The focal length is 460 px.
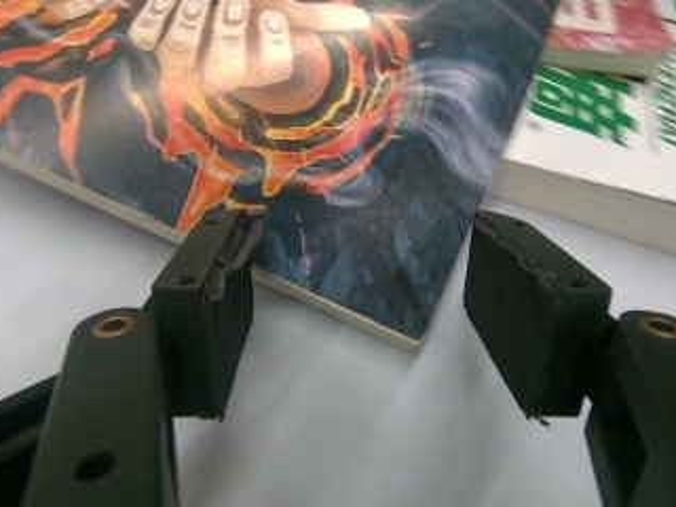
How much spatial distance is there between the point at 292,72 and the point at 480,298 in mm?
75

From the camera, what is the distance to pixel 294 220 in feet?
0.355

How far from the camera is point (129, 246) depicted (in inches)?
4.23

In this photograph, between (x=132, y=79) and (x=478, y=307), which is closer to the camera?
(x=478, y=307)

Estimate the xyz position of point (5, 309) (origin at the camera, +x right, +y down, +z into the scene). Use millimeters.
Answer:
(-76, 13, 102)

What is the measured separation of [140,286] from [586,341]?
93 mm

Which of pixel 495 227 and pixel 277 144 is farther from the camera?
pixel 277 144

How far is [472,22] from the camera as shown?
12.5cm

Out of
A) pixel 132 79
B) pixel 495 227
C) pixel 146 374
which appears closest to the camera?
pixel 146 374

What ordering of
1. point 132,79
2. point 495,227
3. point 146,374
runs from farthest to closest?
point 132,79
point 495,227
point 146,374

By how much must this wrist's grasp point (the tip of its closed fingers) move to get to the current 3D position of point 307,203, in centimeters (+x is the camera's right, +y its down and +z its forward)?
(-1.6, -1.9, 0.1)

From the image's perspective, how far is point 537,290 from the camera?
0.073 meters

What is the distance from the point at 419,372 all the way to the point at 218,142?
7.4 cm

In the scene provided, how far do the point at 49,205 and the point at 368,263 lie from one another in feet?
0.269

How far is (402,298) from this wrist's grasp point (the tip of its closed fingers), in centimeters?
0.9

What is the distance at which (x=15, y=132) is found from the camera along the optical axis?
3.92 inches

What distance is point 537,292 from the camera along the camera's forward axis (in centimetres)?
7.3

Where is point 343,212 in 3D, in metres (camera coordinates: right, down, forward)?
(0.001, -0.010, 0.113)

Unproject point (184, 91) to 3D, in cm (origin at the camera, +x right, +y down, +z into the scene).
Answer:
(-4.0, -4.2, 11.7)

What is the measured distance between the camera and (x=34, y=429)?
6.2cm

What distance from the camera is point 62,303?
0.342 ft

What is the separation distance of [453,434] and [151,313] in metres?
0.072

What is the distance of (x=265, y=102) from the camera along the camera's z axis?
119mm

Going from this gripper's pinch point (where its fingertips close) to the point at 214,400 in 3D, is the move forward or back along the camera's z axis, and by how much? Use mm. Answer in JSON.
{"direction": "back", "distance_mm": 38}

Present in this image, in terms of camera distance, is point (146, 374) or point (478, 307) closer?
point (146, 374)

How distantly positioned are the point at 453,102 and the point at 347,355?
0.073m

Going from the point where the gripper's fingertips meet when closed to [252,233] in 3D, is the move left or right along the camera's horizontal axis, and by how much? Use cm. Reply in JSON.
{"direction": "left", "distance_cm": 2.6}
